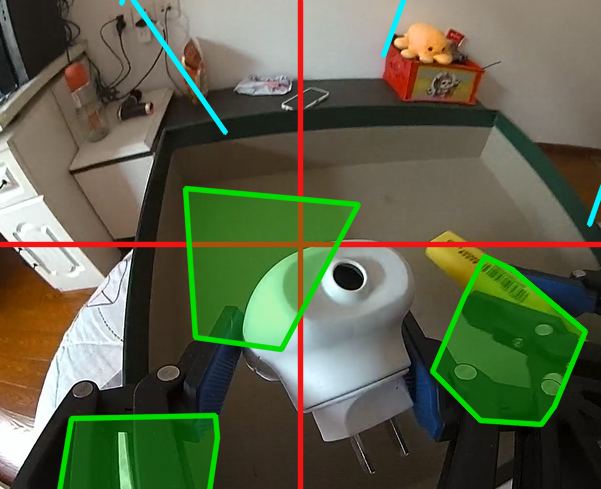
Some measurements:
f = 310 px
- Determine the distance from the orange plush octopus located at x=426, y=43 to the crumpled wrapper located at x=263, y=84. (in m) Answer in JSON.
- {"answer_m": 0.560}
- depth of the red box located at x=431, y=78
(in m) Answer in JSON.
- {"answer_m": 0.855}
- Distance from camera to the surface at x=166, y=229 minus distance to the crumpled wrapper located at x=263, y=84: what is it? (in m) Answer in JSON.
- {"answer_m": -0.776}
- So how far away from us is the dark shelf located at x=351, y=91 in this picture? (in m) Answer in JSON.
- {"answer_m": 0.957}
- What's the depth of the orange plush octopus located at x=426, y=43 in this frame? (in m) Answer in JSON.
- {"answer_m": 0.767}
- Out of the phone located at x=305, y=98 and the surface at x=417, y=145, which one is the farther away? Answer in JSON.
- {"answer": "phone located at x=305, y=98"}
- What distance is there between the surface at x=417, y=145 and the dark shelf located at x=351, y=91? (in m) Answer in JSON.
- {"answer_m": 0.853}
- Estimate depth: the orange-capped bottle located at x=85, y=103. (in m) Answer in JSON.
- {"answer_m": 0.657}
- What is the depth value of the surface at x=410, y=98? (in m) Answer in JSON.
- {"answer_m": 0.916}
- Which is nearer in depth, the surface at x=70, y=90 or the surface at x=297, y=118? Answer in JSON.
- {"answer": "surface at x=297, y=118"}
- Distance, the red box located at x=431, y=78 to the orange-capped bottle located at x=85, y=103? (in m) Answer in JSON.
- {"answer_m": 1.084}
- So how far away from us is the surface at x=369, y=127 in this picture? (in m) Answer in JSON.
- {"answer_m": 0.213}
